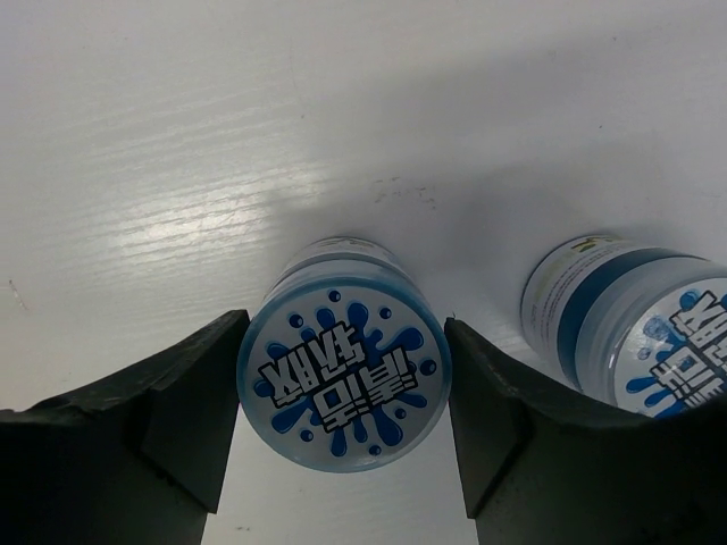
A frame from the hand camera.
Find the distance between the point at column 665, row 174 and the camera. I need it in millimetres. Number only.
189

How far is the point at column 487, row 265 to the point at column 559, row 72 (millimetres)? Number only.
83

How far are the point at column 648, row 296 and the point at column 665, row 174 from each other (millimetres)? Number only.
89

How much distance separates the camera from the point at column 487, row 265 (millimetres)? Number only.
195

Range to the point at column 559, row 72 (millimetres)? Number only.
178

